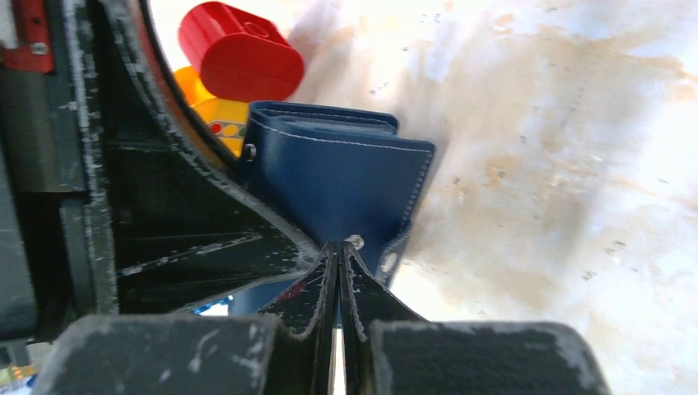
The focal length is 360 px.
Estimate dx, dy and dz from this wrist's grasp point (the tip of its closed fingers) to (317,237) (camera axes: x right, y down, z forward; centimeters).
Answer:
(-1.0, -0.5, 0.2)

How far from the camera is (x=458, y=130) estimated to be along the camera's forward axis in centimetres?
15.5

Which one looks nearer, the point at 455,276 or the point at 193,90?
the point at 455,276

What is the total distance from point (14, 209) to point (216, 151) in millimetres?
65

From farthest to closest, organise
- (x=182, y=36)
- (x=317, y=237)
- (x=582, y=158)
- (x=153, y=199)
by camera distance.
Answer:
(x=182, y=36) → (x=317, y=237) → (x=582, y=158) → (x=153, y=199)

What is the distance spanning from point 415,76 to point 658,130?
9.5cm

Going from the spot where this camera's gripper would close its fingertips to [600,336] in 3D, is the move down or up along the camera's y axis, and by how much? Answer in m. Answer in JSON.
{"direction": "down", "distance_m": 0.029}

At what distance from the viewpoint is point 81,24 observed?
2.75 inches

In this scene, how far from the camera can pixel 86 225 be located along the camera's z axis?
90 millimetres

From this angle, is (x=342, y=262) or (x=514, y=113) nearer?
(x=342, y=262)

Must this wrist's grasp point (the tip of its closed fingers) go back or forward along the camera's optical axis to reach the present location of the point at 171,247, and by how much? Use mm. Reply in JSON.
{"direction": "back", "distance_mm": 32}

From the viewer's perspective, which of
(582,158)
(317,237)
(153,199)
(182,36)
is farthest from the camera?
(182,36)

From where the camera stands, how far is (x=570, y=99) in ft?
0.418

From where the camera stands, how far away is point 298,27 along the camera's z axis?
0.216 m

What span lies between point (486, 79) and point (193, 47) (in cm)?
13.9

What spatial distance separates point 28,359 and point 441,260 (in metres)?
0.146

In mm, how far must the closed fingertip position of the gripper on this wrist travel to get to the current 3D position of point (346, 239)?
8

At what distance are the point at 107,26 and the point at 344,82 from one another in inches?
5.22

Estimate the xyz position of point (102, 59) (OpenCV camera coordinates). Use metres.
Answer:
(-0.054, -0.031, 0.077)

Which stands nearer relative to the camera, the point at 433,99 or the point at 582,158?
the point at 582,158

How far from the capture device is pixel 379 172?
0.144 metres

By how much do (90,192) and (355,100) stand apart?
0.135 meters

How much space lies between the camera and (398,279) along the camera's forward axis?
0.596 feet

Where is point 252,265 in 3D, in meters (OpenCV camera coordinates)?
(-0.038, 0.026, 0.140)

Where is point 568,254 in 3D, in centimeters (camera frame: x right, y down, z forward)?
(8.2, 2.0, 13.1)

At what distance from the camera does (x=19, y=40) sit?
0.068 m

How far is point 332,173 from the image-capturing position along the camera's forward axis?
13.6 centimetres
